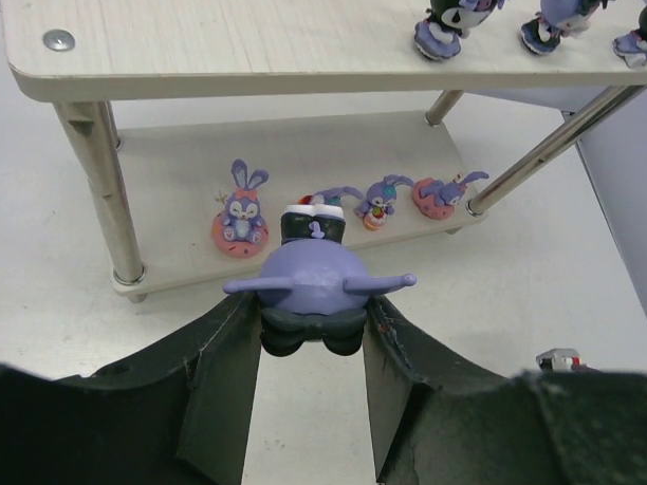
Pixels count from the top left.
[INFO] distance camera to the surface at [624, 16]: 36.4 cm
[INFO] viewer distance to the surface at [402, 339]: 9.7 cm
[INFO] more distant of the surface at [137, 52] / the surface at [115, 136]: the surface at [115, 136]
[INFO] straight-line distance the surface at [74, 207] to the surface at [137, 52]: 37.4 cm
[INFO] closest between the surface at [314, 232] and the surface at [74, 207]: the surface at [314, 232]
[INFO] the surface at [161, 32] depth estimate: 19.8 cm
